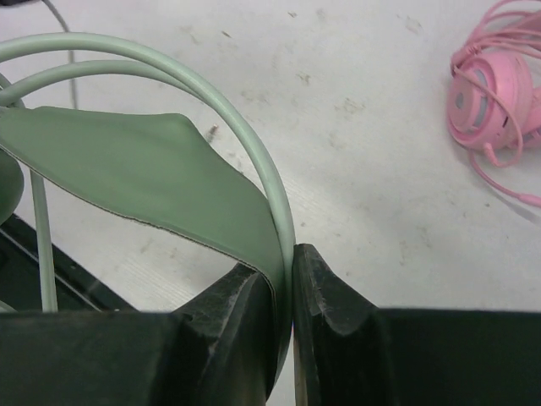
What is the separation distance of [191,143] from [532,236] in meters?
0.442

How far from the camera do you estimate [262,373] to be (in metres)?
0.100

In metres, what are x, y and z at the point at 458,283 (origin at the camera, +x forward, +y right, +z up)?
(0.410, 0.217, -0.093)

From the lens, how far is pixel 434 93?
0.451 m

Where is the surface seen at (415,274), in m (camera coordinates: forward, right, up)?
(0.417, 0.168, -0.083)

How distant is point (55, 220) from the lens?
468mm

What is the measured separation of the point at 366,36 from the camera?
0.473 m

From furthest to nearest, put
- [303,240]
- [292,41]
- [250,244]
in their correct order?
1. [292,41]
2. [303,240]
3. [250,244]

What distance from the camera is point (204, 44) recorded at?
49.2 cm

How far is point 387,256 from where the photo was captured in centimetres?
42.3

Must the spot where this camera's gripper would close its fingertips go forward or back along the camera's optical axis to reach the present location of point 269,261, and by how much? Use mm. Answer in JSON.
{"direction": "back", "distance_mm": 34}

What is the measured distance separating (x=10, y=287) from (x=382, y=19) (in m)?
0.576

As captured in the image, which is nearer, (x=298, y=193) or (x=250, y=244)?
(x=250, y=244)

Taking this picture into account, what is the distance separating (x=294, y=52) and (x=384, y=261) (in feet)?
0.949

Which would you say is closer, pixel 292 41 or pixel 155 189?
pixel 155 189

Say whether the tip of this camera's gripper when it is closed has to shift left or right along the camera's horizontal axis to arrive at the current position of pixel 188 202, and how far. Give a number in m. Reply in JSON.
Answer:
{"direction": "left", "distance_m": 0.030}

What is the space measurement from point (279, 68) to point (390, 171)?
196 millimetres

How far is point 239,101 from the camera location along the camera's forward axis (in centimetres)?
47.3

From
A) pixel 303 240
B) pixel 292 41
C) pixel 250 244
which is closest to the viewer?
pixel 250 244

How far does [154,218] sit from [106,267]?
0.385 meters

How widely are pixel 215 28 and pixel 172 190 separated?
44.4 cm

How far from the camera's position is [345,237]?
432mm

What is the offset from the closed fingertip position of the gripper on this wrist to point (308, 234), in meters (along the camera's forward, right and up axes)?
(0.287, 0.041, -0.020)

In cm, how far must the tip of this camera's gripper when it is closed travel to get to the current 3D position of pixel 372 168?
32.3

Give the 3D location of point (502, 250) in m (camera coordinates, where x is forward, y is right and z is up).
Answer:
(0.412, 0.271, -0.056)

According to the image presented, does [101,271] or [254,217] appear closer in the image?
[254,217]

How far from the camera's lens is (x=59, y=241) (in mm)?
462
